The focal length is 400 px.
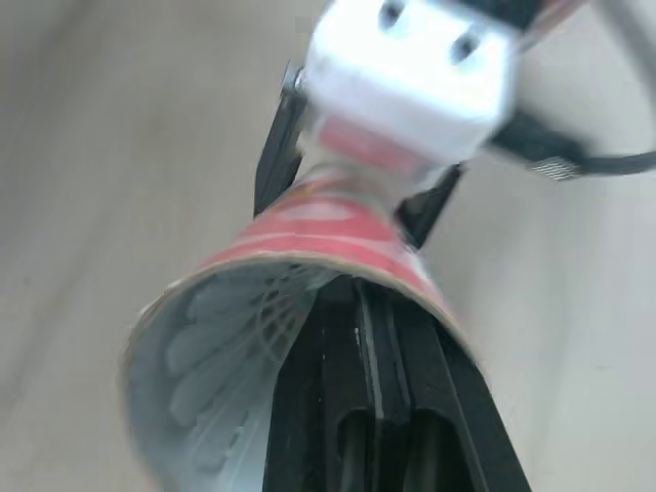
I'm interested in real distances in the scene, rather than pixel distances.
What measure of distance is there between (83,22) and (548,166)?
243 mm

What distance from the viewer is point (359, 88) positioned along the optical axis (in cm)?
8.7

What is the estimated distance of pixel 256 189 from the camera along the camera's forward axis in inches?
6.77

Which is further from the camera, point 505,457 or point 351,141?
point 351,141

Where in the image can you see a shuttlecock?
[230, 359]

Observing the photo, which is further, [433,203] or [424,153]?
[433,203]

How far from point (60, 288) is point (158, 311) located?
154mm

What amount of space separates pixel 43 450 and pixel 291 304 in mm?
143

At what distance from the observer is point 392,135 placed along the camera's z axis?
0.303 feet

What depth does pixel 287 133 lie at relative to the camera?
160 millimetres

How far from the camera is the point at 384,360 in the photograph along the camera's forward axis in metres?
0.06

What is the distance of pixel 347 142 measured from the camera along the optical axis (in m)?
0.10

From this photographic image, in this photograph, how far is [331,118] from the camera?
3.75 inches

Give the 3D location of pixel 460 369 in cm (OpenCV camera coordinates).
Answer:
(2.0, 1.9, 6.2)

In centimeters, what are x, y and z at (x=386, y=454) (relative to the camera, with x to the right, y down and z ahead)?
(0.8, 2.9, 5.7)

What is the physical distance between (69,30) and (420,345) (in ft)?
0.83

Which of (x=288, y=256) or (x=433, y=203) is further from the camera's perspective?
(x=433, y=203)

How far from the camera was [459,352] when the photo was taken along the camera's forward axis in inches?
2.54
